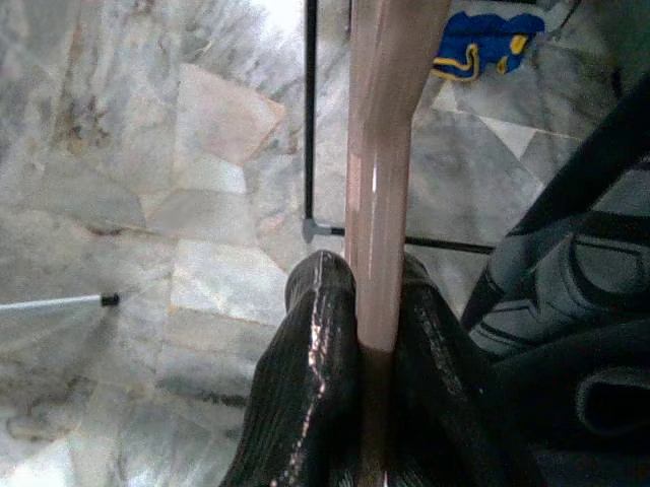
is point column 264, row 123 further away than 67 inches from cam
nope
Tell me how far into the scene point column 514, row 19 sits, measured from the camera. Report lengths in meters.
1.036 meters
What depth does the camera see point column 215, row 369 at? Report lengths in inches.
30.4 inches
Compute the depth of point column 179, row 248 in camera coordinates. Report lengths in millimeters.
865 millimeters
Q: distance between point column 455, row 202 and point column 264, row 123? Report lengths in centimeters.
47.6 centimeters
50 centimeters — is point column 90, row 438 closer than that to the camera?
nope
